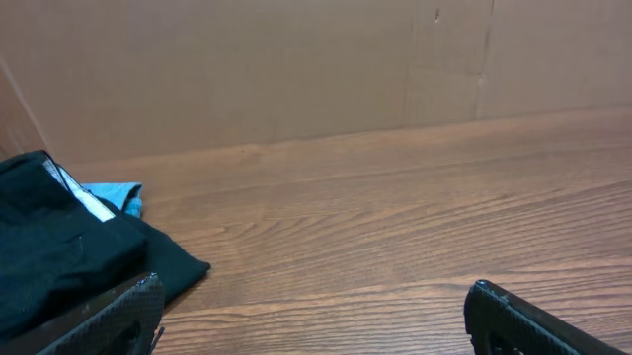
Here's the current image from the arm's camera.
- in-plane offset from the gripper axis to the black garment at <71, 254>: Left by 20 centimeters / down by 10 centimeters.
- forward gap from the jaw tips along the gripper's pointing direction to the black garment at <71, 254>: 14 centimeters.
